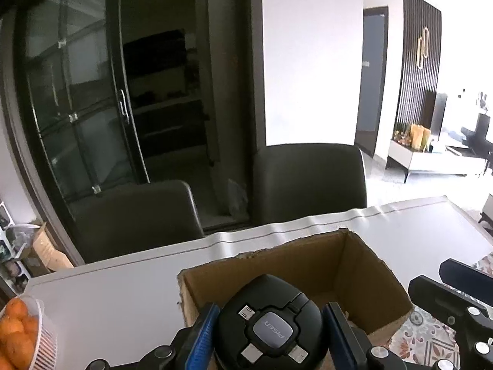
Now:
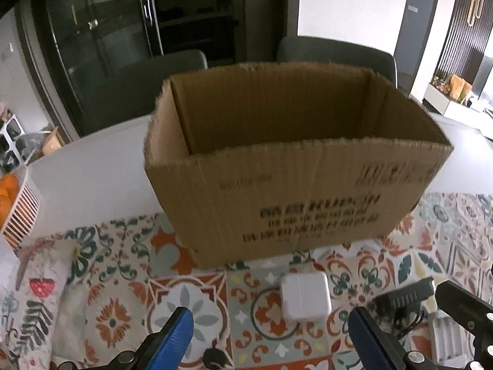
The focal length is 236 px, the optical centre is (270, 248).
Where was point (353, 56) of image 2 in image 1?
[323, 158]
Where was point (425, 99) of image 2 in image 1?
[389, 157]
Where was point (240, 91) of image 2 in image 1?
[243, 276]
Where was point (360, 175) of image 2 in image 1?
hidden
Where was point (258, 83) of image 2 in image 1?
[257, 268]
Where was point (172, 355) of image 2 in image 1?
on the gripper
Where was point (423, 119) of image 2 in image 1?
[395, 283]
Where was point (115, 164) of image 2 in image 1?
[127, 309]
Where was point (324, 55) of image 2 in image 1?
[296, 163]
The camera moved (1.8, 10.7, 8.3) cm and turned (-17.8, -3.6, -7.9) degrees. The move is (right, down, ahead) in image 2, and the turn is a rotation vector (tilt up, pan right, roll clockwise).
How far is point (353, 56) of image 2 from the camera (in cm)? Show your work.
Same point in image 1: (323, 158)
Lens distortion: too large to triangulate
Depth by eye ≈ 48.5 cm
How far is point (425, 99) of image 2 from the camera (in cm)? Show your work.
Same point in image 1: (389, 157)
Lens distortion: too large to triangulate
Depth by eye ≈ 180.5 cm
